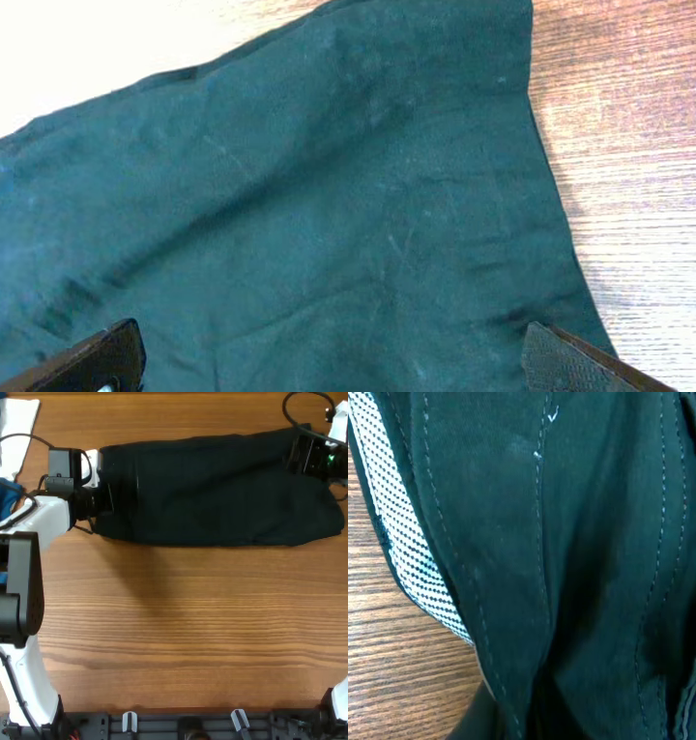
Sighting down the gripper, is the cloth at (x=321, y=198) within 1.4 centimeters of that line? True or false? False.
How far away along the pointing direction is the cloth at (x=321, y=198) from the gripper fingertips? Roughly 12.7 centimeters ahead of the tips.
